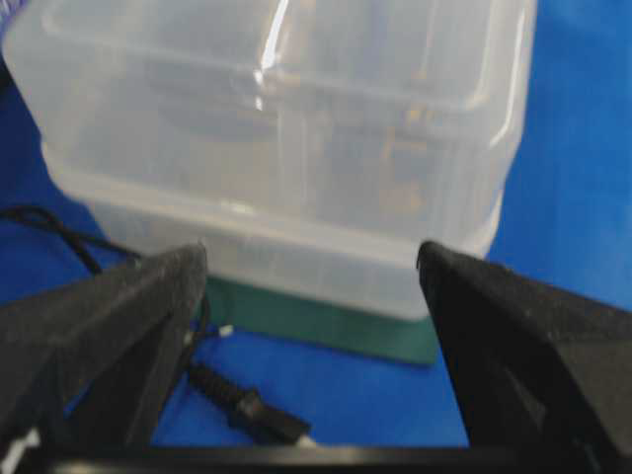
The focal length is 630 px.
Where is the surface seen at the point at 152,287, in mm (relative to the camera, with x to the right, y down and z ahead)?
(-31, 11, 127)

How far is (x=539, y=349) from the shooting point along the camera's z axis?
0.308 ft

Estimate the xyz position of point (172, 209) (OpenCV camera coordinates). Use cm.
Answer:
(-5.6, -1.0, 26.6)

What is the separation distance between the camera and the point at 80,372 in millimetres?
97

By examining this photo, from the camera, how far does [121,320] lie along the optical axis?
0.367 feet

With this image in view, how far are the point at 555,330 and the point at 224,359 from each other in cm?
22.5

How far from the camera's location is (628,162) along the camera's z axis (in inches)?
14.34

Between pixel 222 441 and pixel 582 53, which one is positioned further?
pixel 582 53

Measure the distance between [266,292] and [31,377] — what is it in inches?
9.15

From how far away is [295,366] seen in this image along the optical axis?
30.2 centimetres

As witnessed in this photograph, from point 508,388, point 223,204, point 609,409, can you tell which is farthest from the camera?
point 223,204

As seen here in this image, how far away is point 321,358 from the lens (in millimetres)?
304

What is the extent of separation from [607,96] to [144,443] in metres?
0.367

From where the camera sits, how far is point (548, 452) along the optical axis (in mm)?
92

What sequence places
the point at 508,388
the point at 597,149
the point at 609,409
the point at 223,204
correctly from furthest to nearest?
the point at 597,149
the point at 223,204
the point at 508,388
the point at 609,409

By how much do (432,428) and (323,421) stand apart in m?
0.050

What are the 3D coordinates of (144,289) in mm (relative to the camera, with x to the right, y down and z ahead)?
(-31, 11, 122)

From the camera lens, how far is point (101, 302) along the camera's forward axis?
111 mm

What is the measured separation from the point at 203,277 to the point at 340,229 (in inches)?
4.00

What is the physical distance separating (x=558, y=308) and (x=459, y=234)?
0.464ft

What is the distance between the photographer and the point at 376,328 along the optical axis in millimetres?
310

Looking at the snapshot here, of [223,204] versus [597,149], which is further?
[597,149]

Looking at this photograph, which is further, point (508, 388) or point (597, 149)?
point (597, 149)
